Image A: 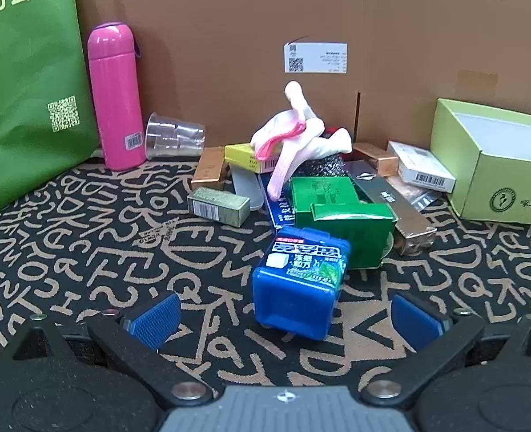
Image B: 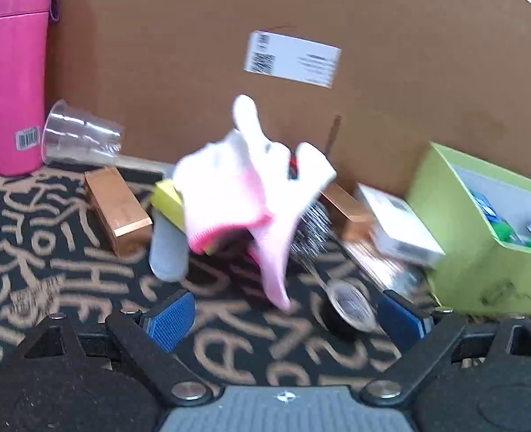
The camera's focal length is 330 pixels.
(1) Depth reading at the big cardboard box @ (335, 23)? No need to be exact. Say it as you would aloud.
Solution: Twenty-five centimetres
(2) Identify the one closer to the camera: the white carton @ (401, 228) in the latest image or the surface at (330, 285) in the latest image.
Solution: The surface at (330, 285) in the latest image
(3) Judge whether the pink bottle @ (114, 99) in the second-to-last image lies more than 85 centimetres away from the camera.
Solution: No
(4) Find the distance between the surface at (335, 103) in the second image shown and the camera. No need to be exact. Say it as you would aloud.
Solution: Thirty centimetres
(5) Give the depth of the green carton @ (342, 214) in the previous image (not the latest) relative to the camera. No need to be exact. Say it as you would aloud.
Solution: Twenty-four centimetres
